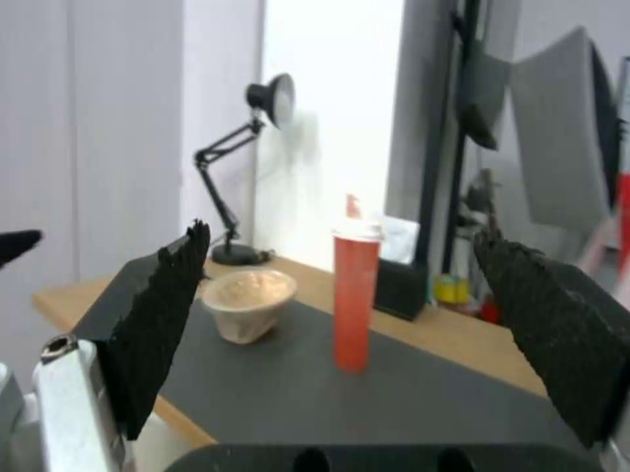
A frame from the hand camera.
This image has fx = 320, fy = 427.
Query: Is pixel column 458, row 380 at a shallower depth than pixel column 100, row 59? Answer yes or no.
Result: yes
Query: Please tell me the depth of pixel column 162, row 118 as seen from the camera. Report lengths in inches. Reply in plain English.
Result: Pixel column 162, row 118 sits about 51.3 in away.
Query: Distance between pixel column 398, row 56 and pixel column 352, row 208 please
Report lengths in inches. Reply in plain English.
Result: They're about 21.5 in apart.
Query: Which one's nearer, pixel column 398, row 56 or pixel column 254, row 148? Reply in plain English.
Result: pixel column 398, row 56
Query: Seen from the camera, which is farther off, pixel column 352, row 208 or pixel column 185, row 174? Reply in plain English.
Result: Pixel column 185, row 174 is further away.
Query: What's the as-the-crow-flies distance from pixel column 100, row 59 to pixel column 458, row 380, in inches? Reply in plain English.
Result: Around 51.2 in, point to point.
